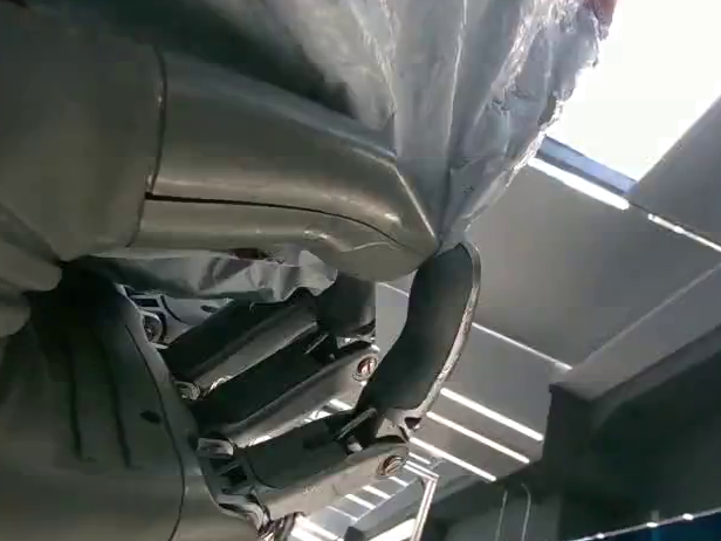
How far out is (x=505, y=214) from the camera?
361.3 centimetres

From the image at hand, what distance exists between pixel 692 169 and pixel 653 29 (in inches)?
31.83

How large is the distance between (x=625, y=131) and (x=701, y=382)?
2.013 metres

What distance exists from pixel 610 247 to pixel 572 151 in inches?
29.23

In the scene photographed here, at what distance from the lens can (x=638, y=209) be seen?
10.339 feet

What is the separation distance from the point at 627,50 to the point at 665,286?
1689 mm

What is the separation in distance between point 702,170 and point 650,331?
1469 millimetres

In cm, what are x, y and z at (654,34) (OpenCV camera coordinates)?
(150.5, -120.6, 254.4)

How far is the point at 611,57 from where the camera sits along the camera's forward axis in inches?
106.81

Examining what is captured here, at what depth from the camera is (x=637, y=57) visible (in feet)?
8.724

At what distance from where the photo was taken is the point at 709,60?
251.7 cm

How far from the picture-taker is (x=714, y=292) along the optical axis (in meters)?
3.278

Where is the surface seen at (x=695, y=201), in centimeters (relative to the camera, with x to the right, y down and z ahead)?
(199.4, -40.7, 295.5)

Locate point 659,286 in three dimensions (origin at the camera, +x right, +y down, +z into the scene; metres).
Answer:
(2.111, 0.113, 3.516)

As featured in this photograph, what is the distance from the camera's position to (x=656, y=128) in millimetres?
2891

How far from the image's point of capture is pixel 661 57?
102.67 inches

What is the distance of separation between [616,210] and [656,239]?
0.344m

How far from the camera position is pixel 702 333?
11.777 ft
